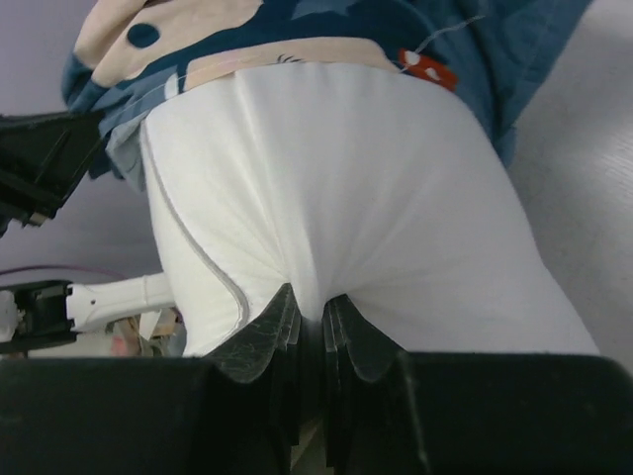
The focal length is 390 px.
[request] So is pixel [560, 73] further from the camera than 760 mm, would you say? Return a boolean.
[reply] false
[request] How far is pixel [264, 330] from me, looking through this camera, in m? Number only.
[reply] 0.09
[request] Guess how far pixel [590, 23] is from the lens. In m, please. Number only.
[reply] 0.34
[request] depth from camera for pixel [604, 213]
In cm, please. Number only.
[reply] 33
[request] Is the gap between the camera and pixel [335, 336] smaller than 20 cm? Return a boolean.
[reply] true
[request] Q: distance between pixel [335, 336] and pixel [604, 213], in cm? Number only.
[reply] 35
